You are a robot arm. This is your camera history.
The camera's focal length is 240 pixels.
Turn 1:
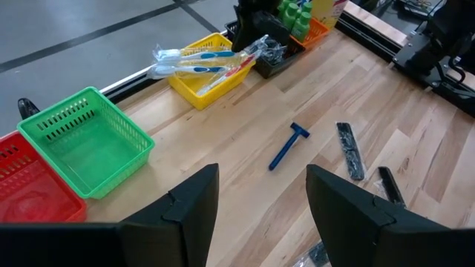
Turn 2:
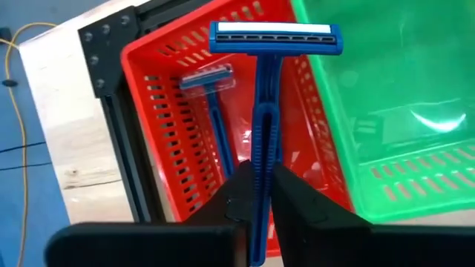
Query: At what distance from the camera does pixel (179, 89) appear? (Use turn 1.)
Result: 17.7 inches
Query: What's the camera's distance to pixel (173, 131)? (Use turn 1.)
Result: 16.7 inches
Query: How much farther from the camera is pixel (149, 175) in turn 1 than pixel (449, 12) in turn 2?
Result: 9.0 inches
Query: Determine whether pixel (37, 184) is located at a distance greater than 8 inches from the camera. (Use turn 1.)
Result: yes
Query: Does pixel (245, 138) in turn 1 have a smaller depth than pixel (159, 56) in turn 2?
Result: no
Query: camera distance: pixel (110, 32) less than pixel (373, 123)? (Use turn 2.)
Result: no
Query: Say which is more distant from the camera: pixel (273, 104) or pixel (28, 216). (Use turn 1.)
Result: pixel (273, 104)
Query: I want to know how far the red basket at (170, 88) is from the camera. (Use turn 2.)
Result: 7.3 inches
